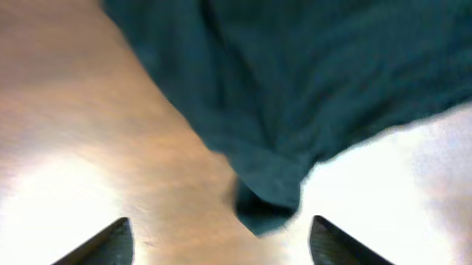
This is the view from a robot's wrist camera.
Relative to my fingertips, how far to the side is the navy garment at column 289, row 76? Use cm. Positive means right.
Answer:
4.9
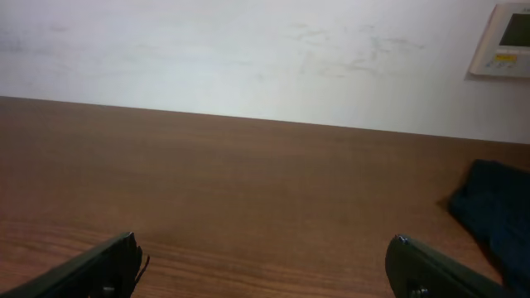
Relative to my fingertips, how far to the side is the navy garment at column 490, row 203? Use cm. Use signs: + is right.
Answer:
30.8
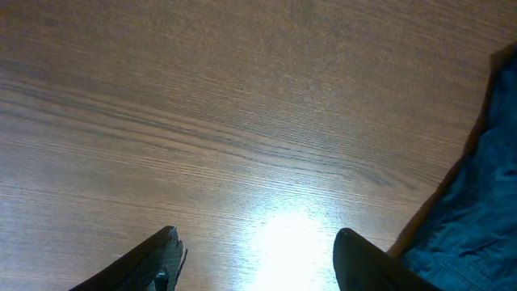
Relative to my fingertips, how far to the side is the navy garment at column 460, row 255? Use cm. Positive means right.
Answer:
27.5
